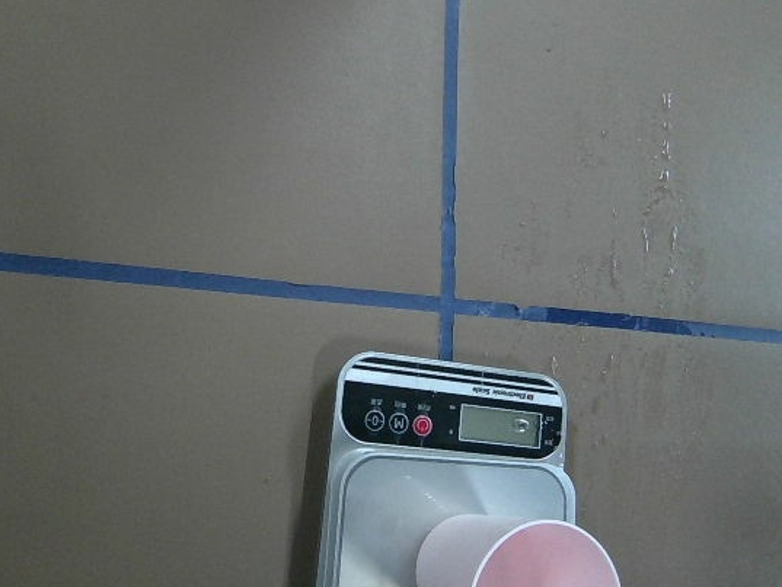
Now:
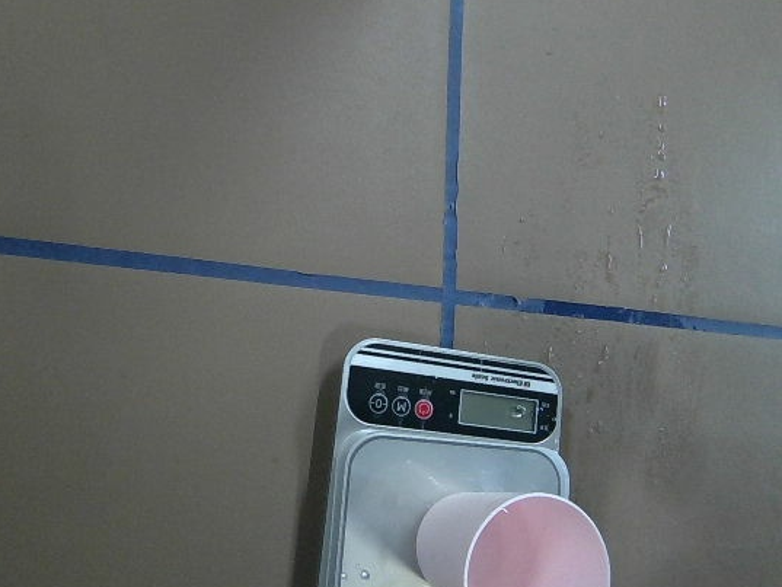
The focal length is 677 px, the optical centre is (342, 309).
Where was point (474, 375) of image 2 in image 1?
[474, 388]
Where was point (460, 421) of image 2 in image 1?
[461, 438]
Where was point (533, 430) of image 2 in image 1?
[537, 445]
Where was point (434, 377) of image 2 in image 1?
[433, 392]
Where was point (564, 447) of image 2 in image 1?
[569, 462]
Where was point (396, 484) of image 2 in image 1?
[394, 506]
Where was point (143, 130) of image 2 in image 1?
[123, 135]
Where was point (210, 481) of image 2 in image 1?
[198, 505]
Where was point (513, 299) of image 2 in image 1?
[514, 307]
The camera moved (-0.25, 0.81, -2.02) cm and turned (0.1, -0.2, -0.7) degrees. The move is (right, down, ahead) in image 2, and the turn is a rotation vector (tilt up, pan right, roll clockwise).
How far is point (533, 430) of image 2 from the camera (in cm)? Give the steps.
Match in image 1: (537, 445)
Lens distortion: small
Without the rotation = (537, 445) rotated by (-0.1, 0.2, 0.7) degrees = (538, 449)
Disparity in y = 449 − 430 = 19 px
Pixels from centre = 449 − 309 = 140 px
Depth = (focal length × move down − pixels from centre × move ahead) ÷ disparity = (677 × 0.81 − 140 × (-2.02)) ÷ 19 = (548.37 − (-282.8)) ÷ 19 = 831.17 ÷ 19 = 43.7 cm
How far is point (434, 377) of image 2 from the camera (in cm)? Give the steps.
Match in image 1: (433, 392)
Lens distortion: small
Without the rotation = (433, 392) rotated by (-0.1, 0.2, 0.7) degrees = (434, 394)
Disparity in y = 394 − 377 = 17 px
Pixels from centre = 394 − 309 = 85 px
Depth = (focal length × move down − pixels from centre × move ahead) ÷ disparity = (677 × 0.81 − 85 × (-2.02)) ÷ 17 = (548.37 − (-171.7)) ÷ 17 = 720.07 ÷ 17 = 42.4 cm
